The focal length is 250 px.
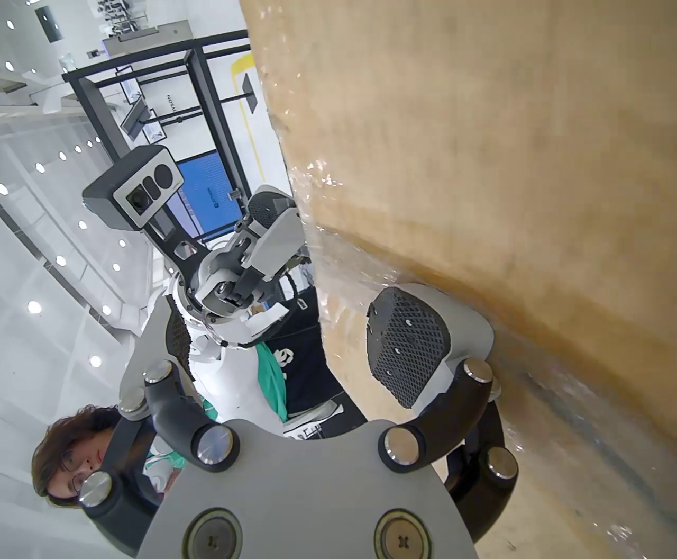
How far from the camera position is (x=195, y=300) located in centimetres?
24.6

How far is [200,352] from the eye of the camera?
0.317 meters

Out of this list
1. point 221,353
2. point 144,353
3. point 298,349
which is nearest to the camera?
point 144,353

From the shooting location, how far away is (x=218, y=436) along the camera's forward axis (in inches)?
2.24

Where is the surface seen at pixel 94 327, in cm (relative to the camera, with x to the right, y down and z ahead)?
(-354.2, 88.5, 375.5)

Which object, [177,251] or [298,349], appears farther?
[298,349]

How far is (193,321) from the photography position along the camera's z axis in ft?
0.844

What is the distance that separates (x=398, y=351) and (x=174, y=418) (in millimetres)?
74

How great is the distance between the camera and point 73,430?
632mm

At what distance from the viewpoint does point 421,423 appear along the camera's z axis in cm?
6.1

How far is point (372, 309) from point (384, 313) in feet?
0.033

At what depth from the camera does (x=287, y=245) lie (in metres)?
0.173

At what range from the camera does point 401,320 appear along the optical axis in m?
0.092

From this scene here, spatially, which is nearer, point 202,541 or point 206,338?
point 202,541

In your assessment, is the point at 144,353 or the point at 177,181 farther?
the point at 177,181

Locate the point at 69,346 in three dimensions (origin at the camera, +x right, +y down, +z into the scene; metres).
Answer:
(-3.537, 1.059, 3.316)

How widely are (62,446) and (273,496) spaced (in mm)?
956

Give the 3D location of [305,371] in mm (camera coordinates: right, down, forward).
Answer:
(-65, 304, 760)

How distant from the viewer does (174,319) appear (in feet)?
0.347

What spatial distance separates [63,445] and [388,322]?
96.6cm

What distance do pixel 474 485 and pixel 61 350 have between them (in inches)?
191.81

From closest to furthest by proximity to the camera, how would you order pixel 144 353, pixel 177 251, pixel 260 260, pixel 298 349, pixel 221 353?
pixel 144 353
pixel 260 260
pixel 177 251
pixel 221 353
pixel 298 349
